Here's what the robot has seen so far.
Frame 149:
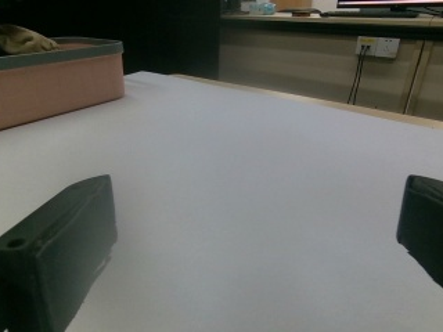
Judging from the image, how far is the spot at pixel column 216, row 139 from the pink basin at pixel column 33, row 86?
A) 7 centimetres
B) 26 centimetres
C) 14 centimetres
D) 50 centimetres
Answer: B
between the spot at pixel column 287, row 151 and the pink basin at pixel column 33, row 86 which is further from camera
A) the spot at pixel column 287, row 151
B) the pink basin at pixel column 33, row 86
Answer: B
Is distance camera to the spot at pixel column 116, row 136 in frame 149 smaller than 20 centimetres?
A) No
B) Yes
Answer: A
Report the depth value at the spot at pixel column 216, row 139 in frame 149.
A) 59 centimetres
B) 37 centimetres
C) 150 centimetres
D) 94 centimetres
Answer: B
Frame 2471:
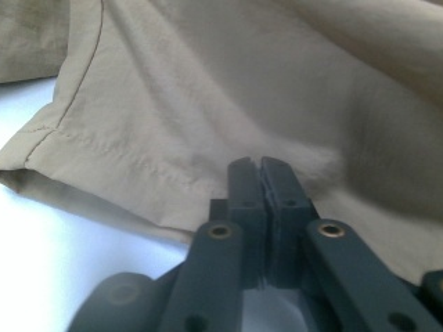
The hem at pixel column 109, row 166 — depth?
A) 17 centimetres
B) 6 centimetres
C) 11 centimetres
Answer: C
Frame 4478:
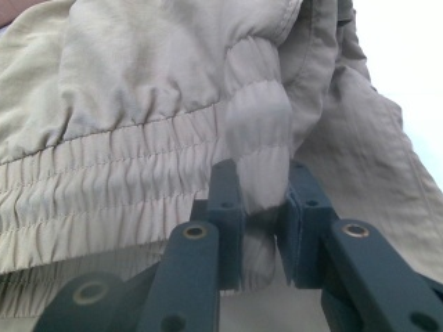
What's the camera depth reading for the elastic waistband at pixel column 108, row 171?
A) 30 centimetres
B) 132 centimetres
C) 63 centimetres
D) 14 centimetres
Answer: D
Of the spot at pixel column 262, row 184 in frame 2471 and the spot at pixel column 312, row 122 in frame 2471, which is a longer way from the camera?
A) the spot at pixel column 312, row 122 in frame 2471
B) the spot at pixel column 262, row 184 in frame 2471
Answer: A
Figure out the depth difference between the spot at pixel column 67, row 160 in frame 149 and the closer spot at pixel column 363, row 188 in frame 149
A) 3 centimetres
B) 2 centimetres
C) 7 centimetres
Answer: C
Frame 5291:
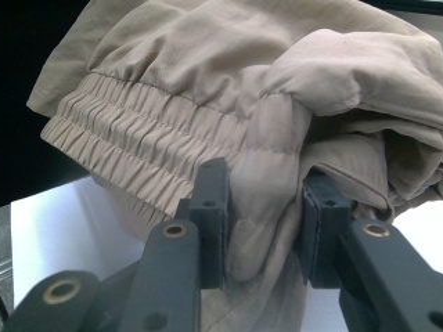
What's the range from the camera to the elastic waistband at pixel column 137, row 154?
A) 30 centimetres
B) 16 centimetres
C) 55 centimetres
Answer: B
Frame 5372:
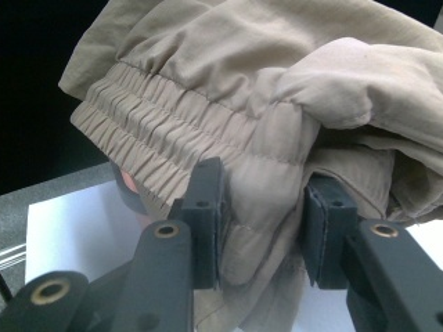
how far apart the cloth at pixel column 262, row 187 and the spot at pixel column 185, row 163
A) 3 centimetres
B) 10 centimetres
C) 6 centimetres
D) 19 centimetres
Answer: C
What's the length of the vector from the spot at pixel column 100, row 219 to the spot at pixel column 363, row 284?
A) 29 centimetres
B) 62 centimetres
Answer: A
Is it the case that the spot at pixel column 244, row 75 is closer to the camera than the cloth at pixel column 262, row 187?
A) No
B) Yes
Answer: A
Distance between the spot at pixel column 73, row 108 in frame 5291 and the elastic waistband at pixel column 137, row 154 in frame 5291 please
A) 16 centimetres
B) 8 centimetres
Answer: B
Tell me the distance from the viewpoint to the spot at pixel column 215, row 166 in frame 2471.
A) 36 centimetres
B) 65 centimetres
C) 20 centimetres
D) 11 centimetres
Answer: D
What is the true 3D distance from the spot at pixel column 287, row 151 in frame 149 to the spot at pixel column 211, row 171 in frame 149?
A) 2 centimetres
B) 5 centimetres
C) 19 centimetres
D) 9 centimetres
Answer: D
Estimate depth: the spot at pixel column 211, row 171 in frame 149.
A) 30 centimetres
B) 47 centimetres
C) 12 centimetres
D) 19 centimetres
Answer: A
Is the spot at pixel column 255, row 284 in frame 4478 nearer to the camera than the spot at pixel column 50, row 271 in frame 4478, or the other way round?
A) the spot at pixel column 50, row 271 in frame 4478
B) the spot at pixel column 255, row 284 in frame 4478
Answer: B
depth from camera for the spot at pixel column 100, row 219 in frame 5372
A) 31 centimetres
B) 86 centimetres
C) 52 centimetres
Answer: A
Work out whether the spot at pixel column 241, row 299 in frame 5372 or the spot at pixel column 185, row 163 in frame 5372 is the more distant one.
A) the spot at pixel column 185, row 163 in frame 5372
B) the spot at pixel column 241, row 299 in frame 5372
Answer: A
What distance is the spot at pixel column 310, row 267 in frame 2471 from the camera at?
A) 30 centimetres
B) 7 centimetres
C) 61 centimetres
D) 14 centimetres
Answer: B
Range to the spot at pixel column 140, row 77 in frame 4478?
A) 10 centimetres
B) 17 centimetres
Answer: B
